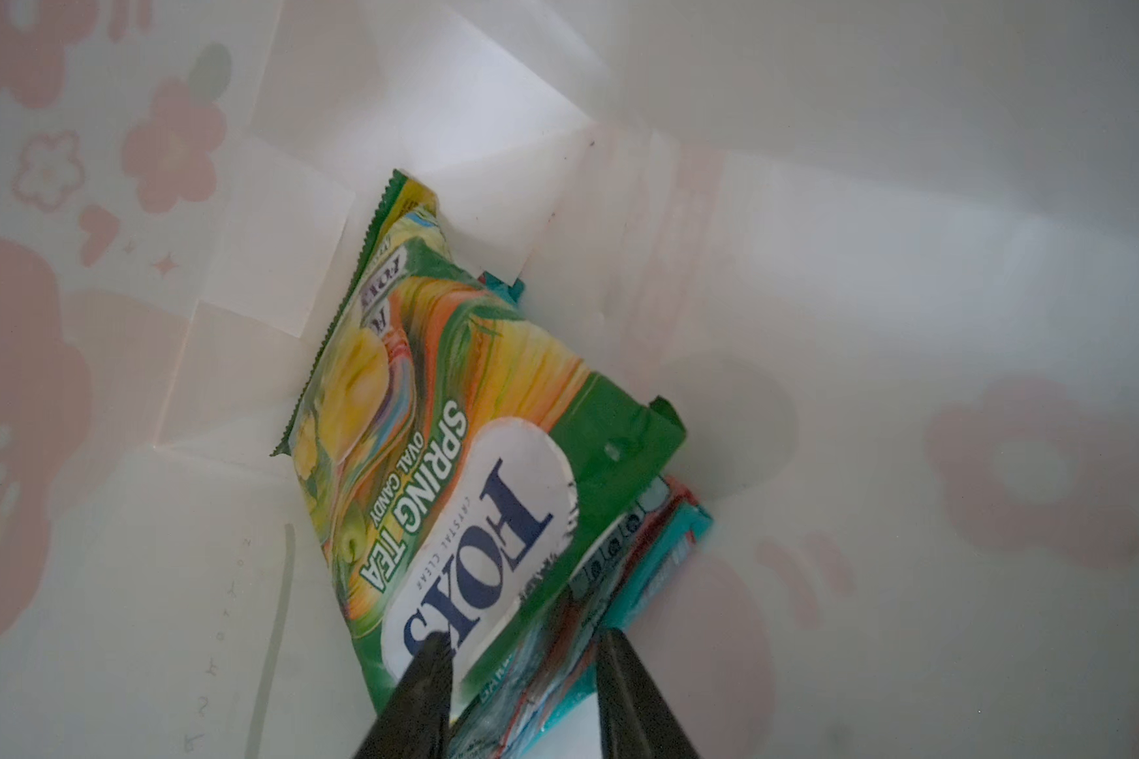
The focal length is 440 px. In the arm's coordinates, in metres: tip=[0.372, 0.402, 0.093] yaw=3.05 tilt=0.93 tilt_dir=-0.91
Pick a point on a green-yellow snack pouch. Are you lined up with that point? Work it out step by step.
Green-yellow snack pouch: at (472, 453)
Spot straight below the gripper: (634, 602)
Offset right in the image ~ -0.019 m
Offset up in the image ~ 0.041 m
Image right, in the arm's axes = (cos(yaw), sin(yaw)) = (cos(3.05), sin(3.05)) = (-0.996, 0.091)
Image up, in the arm's axes = (-sin(yaw), cos(yaw)) = (-0.091, -0.996)
Move = offset right * image right + offset up * image up = -0.019 * (-0.996, 0.091) + 0.041 * (-0.091, -0.996) = (0.015, -0.043) m
Goal = tip + move = (0.372, 0.402) + (0.015, -0.043) = (0.387, 0.359) m
Length of the move = sqrt(0.015**2 + (-0.043)**2) = 0.046 m
Lined up (within 0.02 m)? 0.046 >= 0.02, so no
